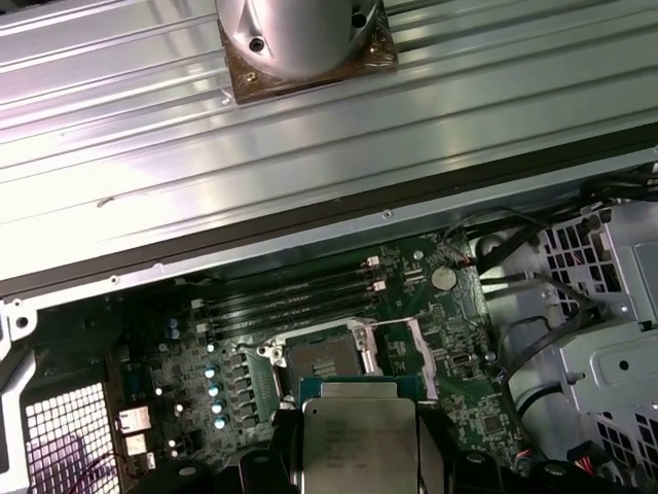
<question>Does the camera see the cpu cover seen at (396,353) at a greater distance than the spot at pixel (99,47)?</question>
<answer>no</answer>
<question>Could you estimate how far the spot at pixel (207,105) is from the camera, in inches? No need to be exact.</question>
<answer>approx. 15 inches</answer>
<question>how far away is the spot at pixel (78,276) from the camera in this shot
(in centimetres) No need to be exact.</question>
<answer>approx. 20 centimetres</answer>
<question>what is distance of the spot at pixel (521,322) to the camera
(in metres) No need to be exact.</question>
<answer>approx. 0.34 metres</answer>
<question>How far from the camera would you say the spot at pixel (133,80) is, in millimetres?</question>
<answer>approx. 395 millimetres</answer>
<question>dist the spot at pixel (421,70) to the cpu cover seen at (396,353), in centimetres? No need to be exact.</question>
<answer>approx. 26 centimetres</answer>
